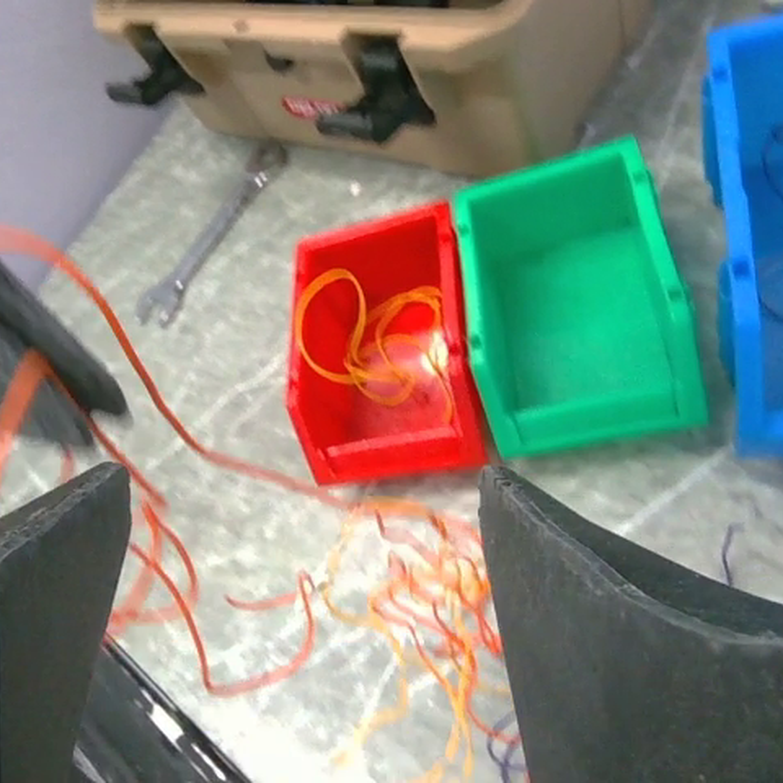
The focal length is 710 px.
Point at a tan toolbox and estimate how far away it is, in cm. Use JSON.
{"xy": [451, 88], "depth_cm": 47.1}
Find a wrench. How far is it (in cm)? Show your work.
Position in the image: (163, 297)
Endpoints: (146, 322), (282, 147)
Size in pixels = sqrt((282 - 146)^2 + (322 - 147)^2) = 222 px
Real size ≈ 22.4 cm
Depth = focal length * real size / size in pixels = 710 * 22.4 / 222 = 71.6 cm
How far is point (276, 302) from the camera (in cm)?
63.1
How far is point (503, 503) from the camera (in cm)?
12.7
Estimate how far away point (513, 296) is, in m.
0.522
